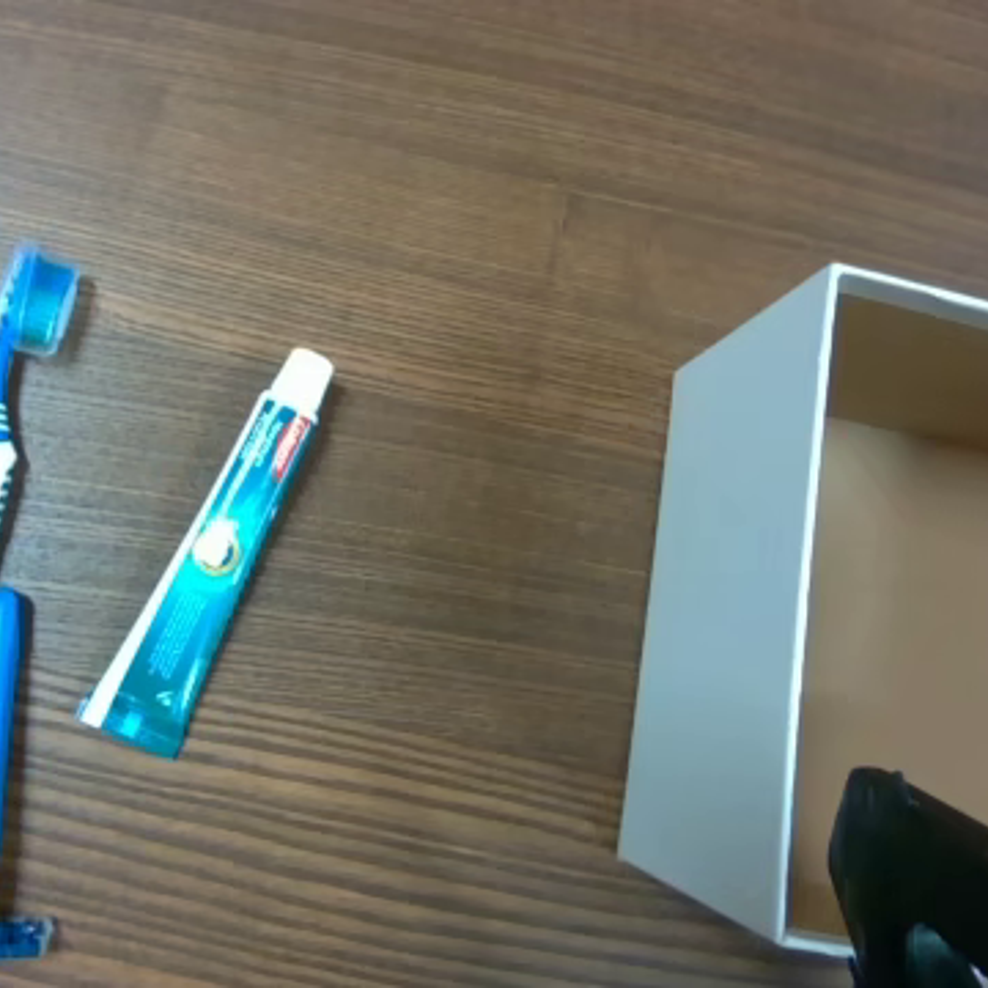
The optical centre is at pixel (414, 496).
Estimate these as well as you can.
How far and in which direction is the toothpaste tube from the gripper's fingertips? Give it as x, y, z in mm using camera axes x right, y down, z forward.
Answer: (-88, 36, 196)
